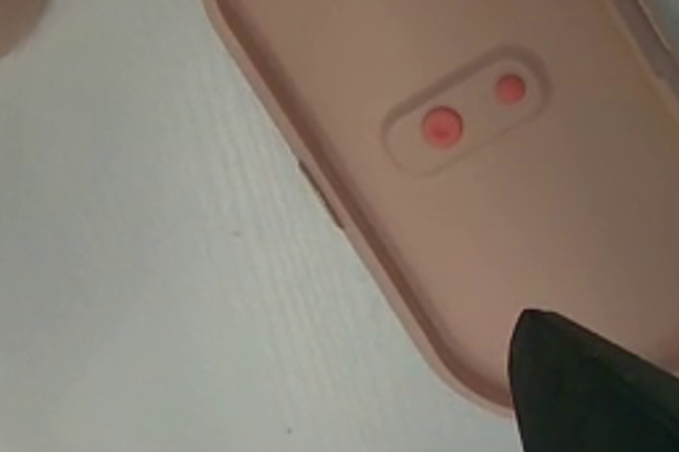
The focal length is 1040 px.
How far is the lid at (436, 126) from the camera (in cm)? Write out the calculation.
True size ~ 9.8 cm
Endpoints: (326, 195), (638, 2)
Size in the image = sqrt((638 - 326)**2 + (195 - 2)**2) = 367 px
Depth = focal length * true size / size in the image = 1040 * 9.8 / 367 = 27.8 cm
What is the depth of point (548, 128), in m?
0.275
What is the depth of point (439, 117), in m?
0.283
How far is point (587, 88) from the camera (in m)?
0.268
